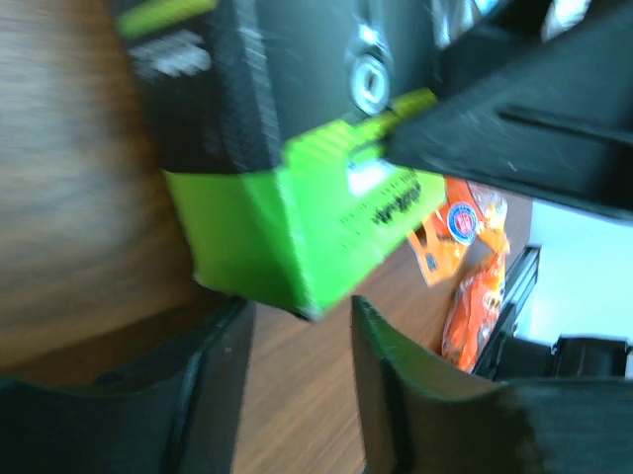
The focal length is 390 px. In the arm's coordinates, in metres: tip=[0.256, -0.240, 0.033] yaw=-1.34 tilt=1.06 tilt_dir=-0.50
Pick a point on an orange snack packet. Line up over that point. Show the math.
Orange snack packet: pixel (473, 315)
Where the gripper would land: (258, 292)
Offset right in the image ≈ 0.238 m
Offset up in the image ≈ -0.067 m
Image right, in the arm's axes = (cos(yaw), sin(yaw)) = (cos(-1.34), sin(-1.34)) = (0.229, -0.973)
Image up, in the arm's axes = (-sin(yaw), cos(yaw)) = (0.973, 0.229)
Move = offset right * image right + offset up * image up = 0.238 * (0.229, -0.973) + (-0.067) * (0.973, 0.229) = (-0.011, -0.247) m
New position = tip + move = (0.256, -0.240) + (-0.011, -0.247) = (0.245, -0.487) m
Distance to move = sqrt((-0.011)^2 + (-0.247)^2) = 0.247 m
Lined up before the move (within 0.02 m)? 0.247 >= 0.02, so no
